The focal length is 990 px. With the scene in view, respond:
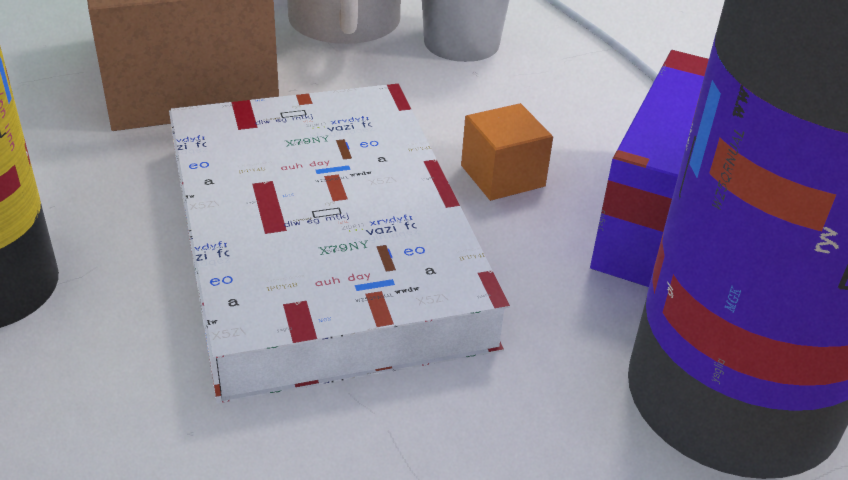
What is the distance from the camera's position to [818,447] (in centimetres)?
37.0

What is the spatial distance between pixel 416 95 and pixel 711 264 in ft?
0.91

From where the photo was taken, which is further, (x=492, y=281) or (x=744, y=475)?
(x=492, y=281)

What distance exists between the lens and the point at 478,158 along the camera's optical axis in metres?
0.50

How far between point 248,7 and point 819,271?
321 mm

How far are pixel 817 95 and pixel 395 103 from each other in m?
0.27

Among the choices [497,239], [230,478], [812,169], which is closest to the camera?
[812,169]

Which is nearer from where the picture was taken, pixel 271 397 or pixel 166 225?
pixel 271 397

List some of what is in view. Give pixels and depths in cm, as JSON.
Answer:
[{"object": "cube", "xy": [506, 151], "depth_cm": 48.2}]

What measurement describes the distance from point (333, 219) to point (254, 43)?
136 mm

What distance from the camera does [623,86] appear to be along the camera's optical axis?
0.59 metres

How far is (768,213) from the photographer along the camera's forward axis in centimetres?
30.5

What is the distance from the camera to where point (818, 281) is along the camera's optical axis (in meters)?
0.31

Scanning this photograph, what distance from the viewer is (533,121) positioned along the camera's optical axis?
1.634 ft

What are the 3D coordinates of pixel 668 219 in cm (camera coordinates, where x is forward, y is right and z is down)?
(36.0, 8.9, -0.7)

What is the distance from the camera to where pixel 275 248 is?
0.42 metres

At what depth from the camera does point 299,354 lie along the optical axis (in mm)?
390

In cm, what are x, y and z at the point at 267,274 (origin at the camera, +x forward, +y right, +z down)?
(41.1, -6.5, 1.4)
